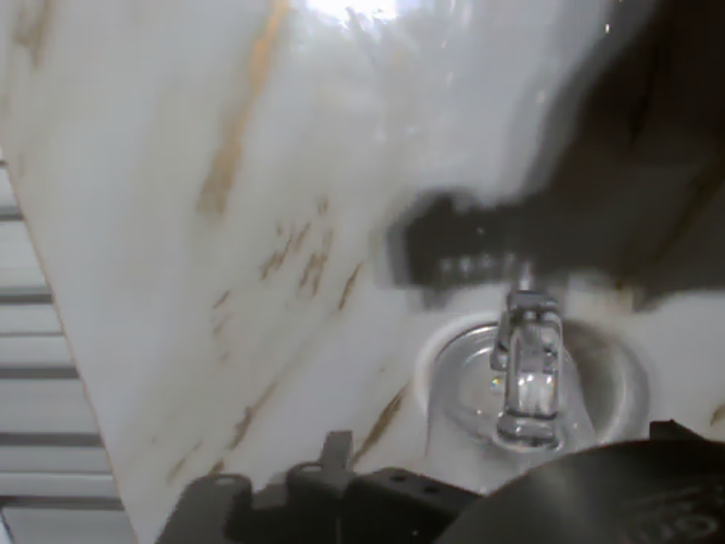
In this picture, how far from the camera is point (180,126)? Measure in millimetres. Point (180,126) appears at a camera distance of 304mm.
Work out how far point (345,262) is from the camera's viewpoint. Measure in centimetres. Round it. Point (345,262) sits 32cm from the camera.
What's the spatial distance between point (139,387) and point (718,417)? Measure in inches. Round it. The distance from point (139,387) to point (718,417) is 12in.
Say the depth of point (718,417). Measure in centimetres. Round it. Along the camera's viewing axis, point (718,417) is 33cm out.
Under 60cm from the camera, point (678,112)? yes
